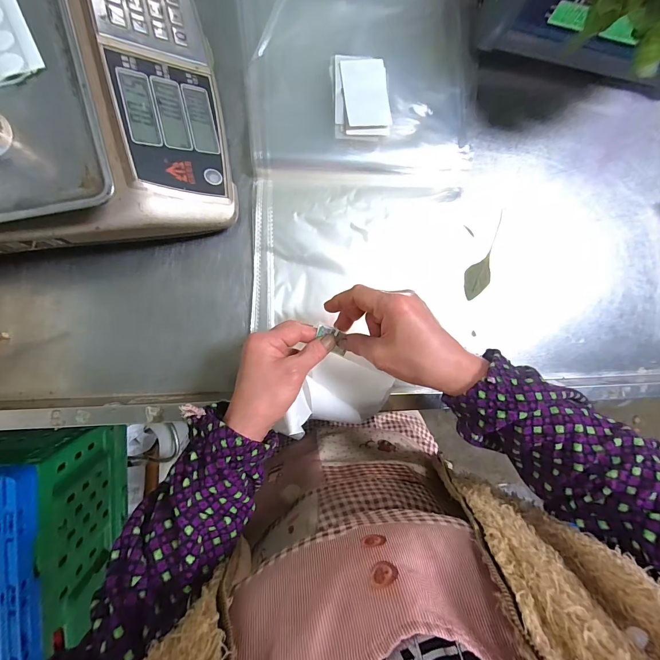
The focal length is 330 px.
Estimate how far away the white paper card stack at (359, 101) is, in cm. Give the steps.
Edge pixels: (362, 57), (362, 137)
Physical size ≈ 10.0 cm
Size in pixels = 137 − 57 = 80 px
Depth = focal length × physical size / size in pixels = 330 × 10.0 / 80 = 41.2 cm
